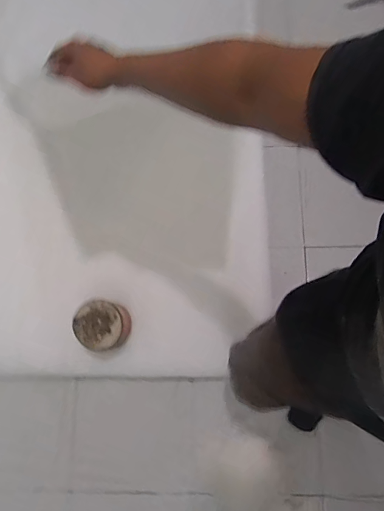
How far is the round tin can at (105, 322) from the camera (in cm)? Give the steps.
Edge pixels: (72, 325), (132, 325)
Actual size ≈ 18.5 cm
Size in pixels = 132 - 72 = 60 px
Focal length ≈ 390 px
Distance from the camera = focal length * actual size / size in pixels = 390 * 18.5 / 60 = 120.2 cm
